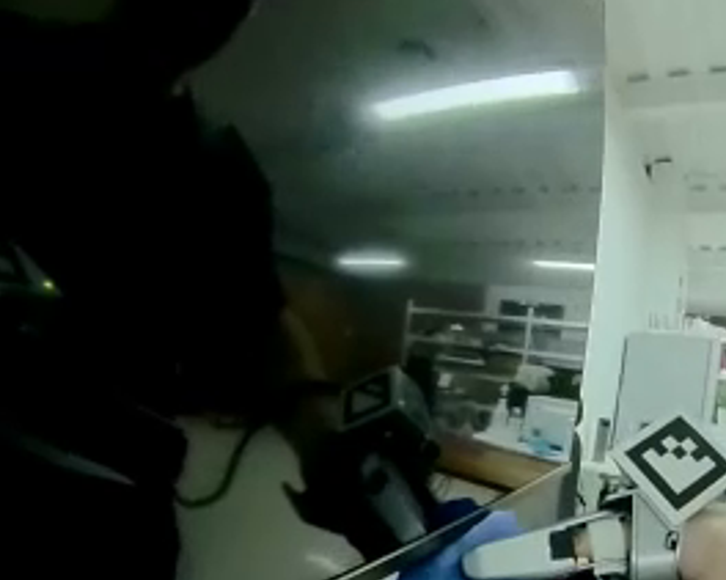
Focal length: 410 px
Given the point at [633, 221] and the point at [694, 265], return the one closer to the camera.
the point at [633, 221]

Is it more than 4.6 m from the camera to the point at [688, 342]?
nope

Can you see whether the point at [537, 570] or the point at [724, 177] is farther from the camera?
the point at [724, 177]

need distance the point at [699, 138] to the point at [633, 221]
0.85 m

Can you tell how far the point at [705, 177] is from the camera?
2.70 m

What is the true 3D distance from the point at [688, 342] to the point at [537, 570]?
2.40 m

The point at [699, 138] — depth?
2.32 m

